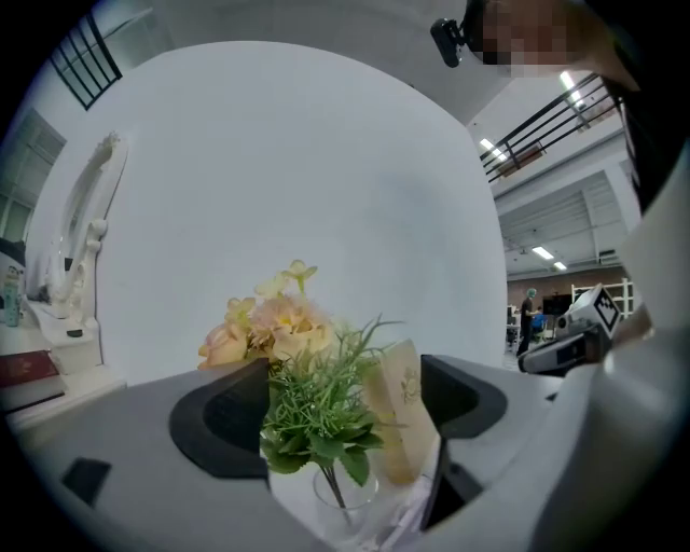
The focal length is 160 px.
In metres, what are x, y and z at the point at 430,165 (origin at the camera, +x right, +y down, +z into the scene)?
(0.287, -0.393, 0.466)

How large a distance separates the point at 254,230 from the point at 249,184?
12.4 cm

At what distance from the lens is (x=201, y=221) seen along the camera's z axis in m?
0.284

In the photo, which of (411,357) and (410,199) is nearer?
(411,357)

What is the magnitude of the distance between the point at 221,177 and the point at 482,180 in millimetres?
991

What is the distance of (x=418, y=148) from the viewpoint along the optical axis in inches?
18.38

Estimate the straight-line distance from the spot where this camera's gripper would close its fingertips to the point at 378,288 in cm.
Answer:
26.1

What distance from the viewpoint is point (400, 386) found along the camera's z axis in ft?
0.717

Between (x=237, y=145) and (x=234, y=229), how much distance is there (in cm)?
27.0

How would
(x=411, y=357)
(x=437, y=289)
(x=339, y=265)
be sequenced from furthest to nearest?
(x=437, y=289) → (x=339, y=265) → (x=411, y=357)

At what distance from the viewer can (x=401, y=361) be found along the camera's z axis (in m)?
0.249

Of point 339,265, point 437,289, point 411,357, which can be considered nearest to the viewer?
point 411,357

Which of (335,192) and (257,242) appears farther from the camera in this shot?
(335,192)

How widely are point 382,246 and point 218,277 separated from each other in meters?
0.370

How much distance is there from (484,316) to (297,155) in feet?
2.471

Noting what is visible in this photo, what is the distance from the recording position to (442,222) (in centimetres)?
43.9

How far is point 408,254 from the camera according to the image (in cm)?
39.2

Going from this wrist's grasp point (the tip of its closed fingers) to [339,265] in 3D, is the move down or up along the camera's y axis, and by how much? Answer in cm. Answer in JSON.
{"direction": "up", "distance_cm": 7.8}

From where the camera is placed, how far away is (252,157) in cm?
32.9

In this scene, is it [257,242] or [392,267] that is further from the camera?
[392,267]

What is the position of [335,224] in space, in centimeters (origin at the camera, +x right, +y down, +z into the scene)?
(-2.9, -12.0, 35.8)

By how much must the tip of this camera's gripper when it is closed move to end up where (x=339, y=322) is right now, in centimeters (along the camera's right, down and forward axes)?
(-2.8, 4.2, 22.2)

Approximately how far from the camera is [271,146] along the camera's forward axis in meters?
0.344

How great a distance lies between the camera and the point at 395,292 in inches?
14.59

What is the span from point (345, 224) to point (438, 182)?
380 millimetres

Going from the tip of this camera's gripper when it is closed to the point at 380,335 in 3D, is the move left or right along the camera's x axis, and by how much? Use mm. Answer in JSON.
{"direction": "right", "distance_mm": 62}

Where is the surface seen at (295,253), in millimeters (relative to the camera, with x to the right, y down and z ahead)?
(-110, -49, 329)
